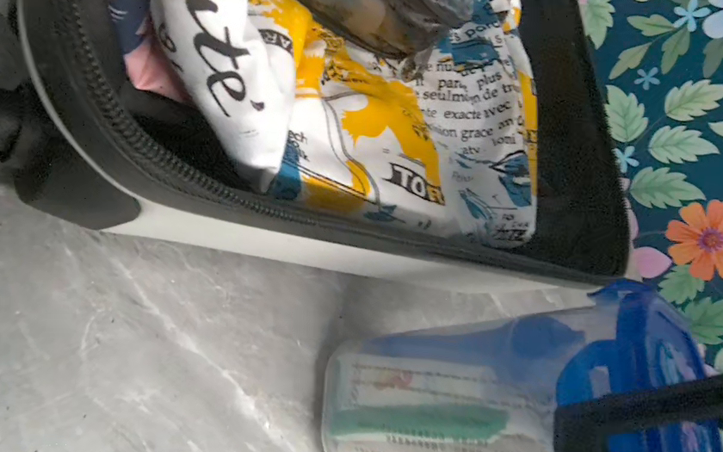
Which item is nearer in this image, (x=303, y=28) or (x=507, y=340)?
(x=303, y=28)

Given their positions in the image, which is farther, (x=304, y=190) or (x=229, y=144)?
(x=304, y=190)

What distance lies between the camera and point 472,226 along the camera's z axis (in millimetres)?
308

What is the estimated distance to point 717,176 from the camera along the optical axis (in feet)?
2.549

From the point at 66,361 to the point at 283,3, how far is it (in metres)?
0.149

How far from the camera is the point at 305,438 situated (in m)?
0.290

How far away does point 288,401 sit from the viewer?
0.286 m

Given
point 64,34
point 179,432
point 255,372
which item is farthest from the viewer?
point 255,372

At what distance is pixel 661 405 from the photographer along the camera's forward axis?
0.623 feet

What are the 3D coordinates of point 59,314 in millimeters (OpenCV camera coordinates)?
(-114, 31, 205)

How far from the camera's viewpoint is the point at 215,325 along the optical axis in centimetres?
26.0

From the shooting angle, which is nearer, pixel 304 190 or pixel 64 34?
pixel 64 34

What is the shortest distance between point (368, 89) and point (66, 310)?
0.548ft

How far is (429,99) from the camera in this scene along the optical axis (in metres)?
0.327

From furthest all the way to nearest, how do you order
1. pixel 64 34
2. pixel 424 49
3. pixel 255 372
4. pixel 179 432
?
pixel 424 49 → pixel 255 372 → pixel 179 432 → pixel 64 34

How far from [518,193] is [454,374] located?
117mm

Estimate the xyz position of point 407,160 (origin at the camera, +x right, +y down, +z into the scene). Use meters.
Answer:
(0.019, -0.029, 0.278)

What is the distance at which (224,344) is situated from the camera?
26.2 centimetres

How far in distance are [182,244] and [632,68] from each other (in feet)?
2.512

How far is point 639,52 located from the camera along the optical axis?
84.0 cm

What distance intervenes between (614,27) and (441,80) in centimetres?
65.0

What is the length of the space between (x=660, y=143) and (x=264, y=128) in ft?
2.454

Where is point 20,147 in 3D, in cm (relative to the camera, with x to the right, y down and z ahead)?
(-10.7, -2.3, 16.5)
